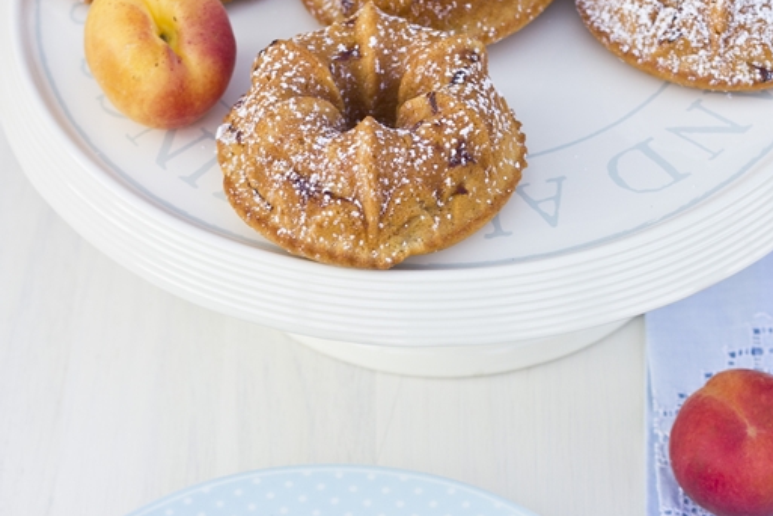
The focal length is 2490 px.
what's the real distance the golden brown bundt cake located at x=371, y=142 to the peach located at x=160, y=46
Give it in centimetres. Use a full sentence.
The straight-line distance between the golden brown bundt cake located at x=371, y=142 and the peach located at x=160, y=46 is 9.0cm.
Depth reading at the peach located at x=160, y=46? Give it in centimetres. Use a full sentence.
Measured from the camera, the peach located at x=160, y=46 is 82.4cm away.
What is the true 3D distance from the point at x=529, y=98 to the point at x=696, y=447? Give it in centimetres. Use a full sentence.
A straight line from the point at x=529, y=98 to the point at x=696, y=447 would be 13.6cm long.
What distance separates the point at x=696, y=447 from the camera? Give it in centimetres. Use a full sentence.
The z-distance from the camera to the point at x=696, y=447 is 81.4cm.
how far apart the point at x=535, y=459 and the point at x=240, y=230
Give it in centimetres. Use a full sentence.
Measured point to point, the point at x=535, y=459 and the point at x=240, y=230 are 13.3cm apart.
From this vantage point, how far off is the golden brown bundt cake located at x=371, y=142? Give it in centimetres. Use a full sentence.
From the look of it, the golden brown bundt cake located at x=371, y=142 is 78.2cm from the camera.
From where this photo was taken, how far away is the point at x=240, y=230? Give it in centimetres. Use a full sentence.
The image puts the point at x=240, y=230 at a depth of 80.7cm.
